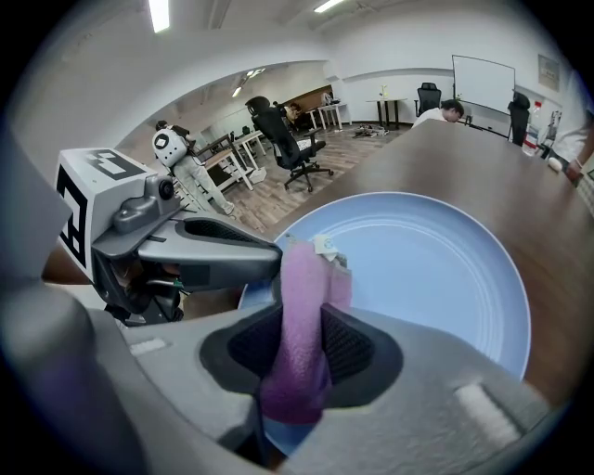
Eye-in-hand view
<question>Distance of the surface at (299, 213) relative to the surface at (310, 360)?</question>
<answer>19.8 centimetres</answer>
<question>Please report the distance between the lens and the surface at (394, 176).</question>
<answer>22.1 centimetres</answer>
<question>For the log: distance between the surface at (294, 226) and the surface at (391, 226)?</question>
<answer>11.6 centimetres</answer>
